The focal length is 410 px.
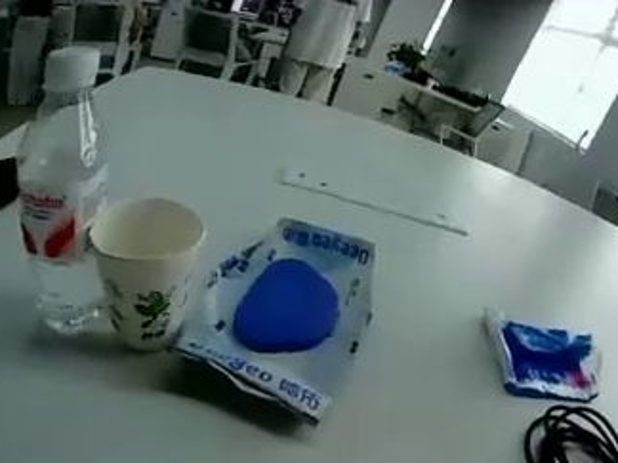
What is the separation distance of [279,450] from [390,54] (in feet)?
13.004

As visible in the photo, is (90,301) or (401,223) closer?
(90,301)

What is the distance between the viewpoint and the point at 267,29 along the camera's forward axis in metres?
3.181

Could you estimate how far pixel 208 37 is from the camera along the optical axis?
2.464m

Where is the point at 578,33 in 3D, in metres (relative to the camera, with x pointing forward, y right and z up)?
(3.129, 2.567, 2.243)

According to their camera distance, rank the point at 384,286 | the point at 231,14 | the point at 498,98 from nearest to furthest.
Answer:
the point at 384,286 → the point at 231,14 → the point at 498,98

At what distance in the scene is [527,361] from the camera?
0.326m

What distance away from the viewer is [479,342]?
35.7 cm

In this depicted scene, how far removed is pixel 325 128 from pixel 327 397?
27.87 inches

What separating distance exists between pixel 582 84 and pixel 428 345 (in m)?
3.881

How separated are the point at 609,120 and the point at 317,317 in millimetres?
3402

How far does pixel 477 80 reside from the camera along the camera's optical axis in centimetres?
486.7

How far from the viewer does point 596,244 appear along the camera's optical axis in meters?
0.853

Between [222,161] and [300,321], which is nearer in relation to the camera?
[300,321]

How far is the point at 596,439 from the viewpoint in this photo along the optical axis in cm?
24.9

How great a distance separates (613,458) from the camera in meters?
0.232

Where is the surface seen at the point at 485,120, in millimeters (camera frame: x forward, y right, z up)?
(2960, 1367, 947)

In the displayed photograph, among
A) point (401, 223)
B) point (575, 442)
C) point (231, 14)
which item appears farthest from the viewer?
point (231, 14)

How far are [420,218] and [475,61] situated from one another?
5.514m

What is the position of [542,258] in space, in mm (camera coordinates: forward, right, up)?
(612, 402, -37)

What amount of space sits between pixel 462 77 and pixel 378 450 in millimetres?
6036

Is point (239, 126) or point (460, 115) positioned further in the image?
point (460, 115)

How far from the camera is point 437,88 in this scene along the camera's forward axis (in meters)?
3.502
